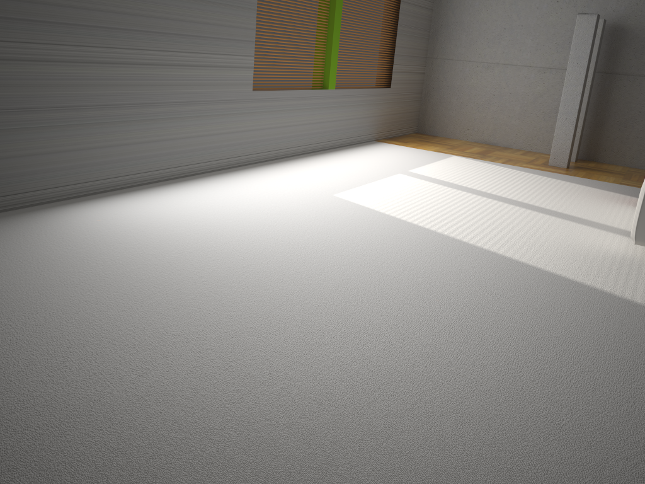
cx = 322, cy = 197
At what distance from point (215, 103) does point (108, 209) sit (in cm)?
144

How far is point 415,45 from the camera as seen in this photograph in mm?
7566

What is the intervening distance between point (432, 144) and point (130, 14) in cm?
457

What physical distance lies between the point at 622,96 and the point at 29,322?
271 inches

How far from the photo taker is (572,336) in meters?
2.34

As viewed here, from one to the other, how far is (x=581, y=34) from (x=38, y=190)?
5530 millimetres

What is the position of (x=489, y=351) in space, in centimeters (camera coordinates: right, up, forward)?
(64, -60, 215)

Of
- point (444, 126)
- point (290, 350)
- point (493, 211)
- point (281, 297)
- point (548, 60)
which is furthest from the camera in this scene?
point (444, 126)

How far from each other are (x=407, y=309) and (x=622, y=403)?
2.88 ft

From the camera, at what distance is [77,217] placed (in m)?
3.26

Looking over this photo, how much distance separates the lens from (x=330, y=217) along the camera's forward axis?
369 cm

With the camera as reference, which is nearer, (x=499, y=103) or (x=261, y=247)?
(x=261, y=247)

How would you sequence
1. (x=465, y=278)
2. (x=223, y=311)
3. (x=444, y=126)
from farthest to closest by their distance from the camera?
(x=444, y=126) → (x=465, y=278) → (x=223, y=311)

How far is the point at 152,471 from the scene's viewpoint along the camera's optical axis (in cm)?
141

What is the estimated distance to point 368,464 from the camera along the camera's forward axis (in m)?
1.50

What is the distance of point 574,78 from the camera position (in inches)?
242

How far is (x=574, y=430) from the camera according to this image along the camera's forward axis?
1723mm

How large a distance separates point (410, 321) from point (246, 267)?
0.87 m

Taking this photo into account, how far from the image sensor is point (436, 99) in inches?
316

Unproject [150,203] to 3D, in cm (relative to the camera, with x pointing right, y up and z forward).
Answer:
(-113, -4, 366)

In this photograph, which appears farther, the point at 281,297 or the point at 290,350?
the point at 281,297

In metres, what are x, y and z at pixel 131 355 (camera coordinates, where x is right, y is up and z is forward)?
(-0.65, -0.54, 1.91)

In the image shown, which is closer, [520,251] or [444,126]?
[520,251]
